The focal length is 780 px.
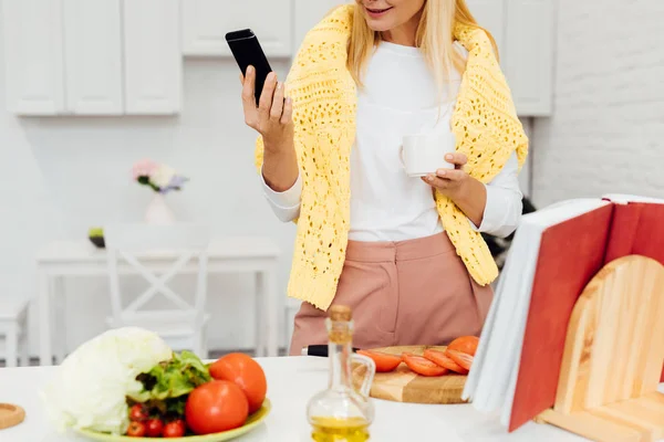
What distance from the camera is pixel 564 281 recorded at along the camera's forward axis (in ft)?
3.06

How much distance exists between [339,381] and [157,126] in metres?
3.10

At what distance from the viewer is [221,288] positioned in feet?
12.8

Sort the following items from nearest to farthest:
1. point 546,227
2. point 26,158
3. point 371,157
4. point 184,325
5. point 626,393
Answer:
point 546,227, point 626,393, point 371,157, point 184,325, point 26,158

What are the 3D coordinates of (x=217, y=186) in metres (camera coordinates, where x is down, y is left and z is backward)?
(-0.17, 0.57, -3.86)

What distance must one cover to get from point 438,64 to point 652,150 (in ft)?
5.05

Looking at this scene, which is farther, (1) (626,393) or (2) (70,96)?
(2) (70,96)

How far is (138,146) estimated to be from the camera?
12.4 feet

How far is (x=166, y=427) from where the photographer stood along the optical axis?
89 cm

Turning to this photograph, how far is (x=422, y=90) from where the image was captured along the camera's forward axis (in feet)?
5.18

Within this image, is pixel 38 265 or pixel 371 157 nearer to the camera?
pixel 371 157

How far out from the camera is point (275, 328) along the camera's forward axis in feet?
10.8

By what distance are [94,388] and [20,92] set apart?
286 cm

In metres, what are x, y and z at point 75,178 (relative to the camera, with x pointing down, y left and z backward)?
(-0.20, 1.23, -3.74)

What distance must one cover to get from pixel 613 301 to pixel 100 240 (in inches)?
105

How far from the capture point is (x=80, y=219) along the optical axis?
12.3 ft

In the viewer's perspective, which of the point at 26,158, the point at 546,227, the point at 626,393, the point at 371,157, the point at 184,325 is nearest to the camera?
the point at 546,227

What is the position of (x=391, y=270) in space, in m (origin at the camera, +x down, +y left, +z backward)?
(0.09, -0.11, -1.46)

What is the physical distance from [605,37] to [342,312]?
2690 millimetres

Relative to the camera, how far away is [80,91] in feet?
11.2

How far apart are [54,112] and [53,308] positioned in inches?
35.5

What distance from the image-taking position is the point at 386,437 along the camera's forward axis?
0.97m
